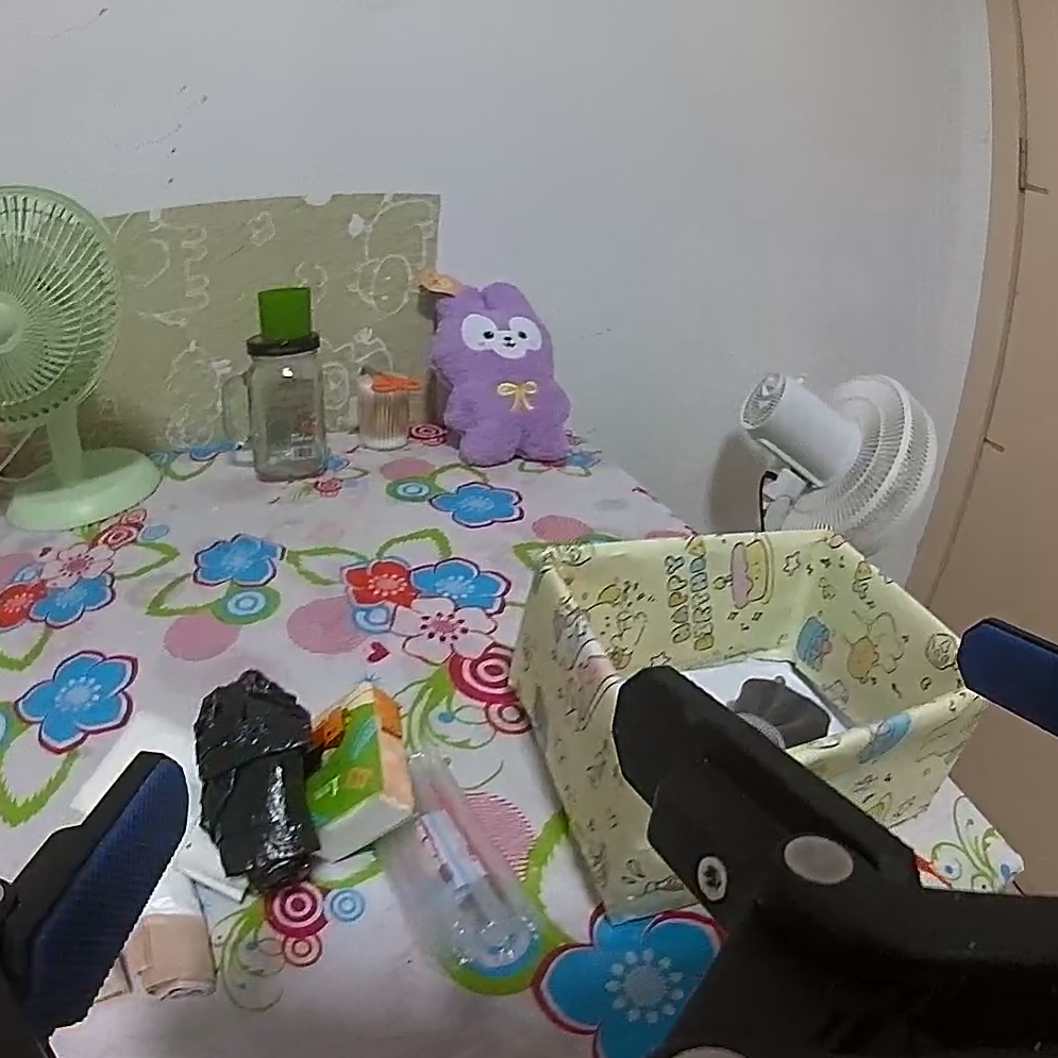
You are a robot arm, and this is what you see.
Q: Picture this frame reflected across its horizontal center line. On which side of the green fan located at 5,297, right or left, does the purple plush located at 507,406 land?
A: right
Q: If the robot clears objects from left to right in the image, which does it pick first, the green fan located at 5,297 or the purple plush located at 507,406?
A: the green fan
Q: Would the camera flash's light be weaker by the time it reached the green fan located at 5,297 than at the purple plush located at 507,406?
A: no
